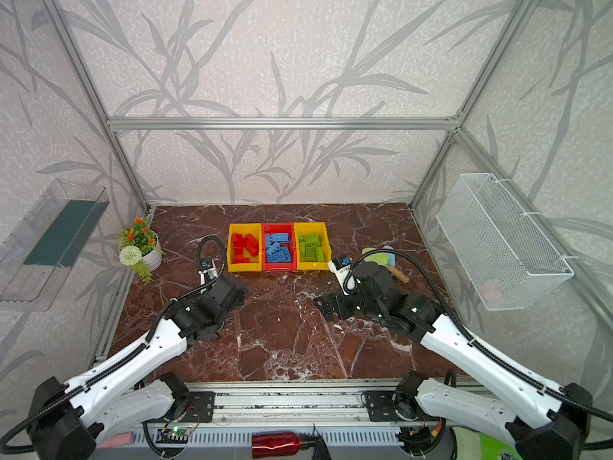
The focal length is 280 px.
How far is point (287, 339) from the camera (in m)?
0.87
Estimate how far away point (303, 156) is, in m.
1.09
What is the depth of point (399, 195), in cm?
124.3
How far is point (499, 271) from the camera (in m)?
0.79
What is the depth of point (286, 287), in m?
0.98
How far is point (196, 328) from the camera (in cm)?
51.9
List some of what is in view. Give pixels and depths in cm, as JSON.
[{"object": "green lego long", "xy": [307, 252], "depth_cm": 104.4}, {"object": "white wire basket", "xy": [515, 265], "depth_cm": 62.6}, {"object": "red middle bin", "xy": [268, 229], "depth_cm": 111.2}, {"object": "red lego", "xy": [240, 242], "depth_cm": 104.0}, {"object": "blue lego near bins", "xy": [275, 237], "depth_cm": 108.5}, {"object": "blue lego tilted", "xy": [276, 253], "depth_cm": 103.3}]
